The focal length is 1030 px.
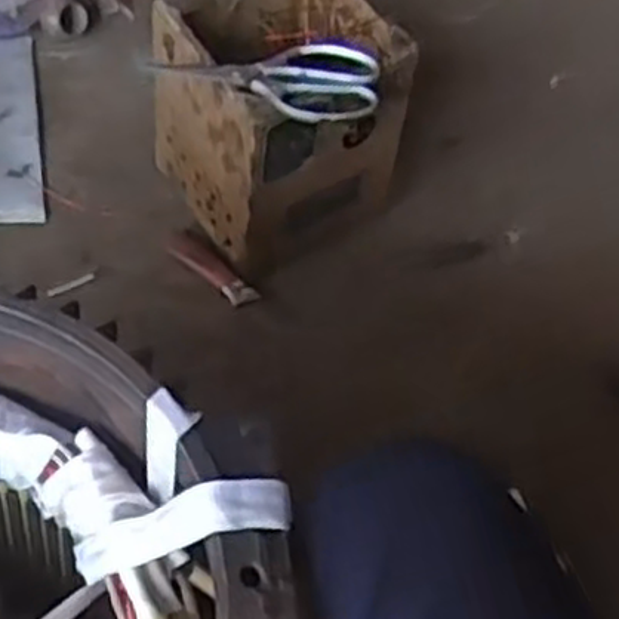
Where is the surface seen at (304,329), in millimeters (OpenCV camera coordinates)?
(-6, 21, 1076)

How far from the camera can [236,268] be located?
1071 millimetres

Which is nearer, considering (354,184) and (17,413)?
(17,413)

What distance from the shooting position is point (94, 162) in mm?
1176

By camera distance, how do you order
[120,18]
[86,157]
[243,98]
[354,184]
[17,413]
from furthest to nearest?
[120,18], [86,157], [354,184], [243,98], [17,413]

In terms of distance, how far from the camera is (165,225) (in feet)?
3.670

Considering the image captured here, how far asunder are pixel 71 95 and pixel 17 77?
0.068m

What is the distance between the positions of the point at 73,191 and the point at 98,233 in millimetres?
77

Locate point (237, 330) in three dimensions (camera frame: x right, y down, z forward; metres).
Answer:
(-0.077, 0.023, 1.094)

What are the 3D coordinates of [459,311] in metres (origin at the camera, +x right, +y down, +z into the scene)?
(0.156, 0.003, 1.096)

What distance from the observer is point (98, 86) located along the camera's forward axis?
1.238 m

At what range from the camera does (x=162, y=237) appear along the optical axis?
1112mm

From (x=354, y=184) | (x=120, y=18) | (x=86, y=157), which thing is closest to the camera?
(x=354, y=184)

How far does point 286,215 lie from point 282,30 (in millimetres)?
189

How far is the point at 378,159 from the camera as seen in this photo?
1.059 meters

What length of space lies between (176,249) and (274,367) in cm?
16.7

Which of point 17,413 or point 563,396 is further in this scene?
point 563,396

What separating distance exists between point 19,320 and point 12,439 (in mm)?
75

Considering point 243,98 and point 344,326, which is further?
point 344,326

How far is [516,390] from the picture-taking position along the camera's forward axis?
3.522 feet

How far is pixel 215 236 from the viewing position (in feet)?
3.571

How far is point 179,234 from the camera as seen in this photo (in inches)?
43.92

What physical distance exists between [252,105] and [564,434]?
1.504 feet
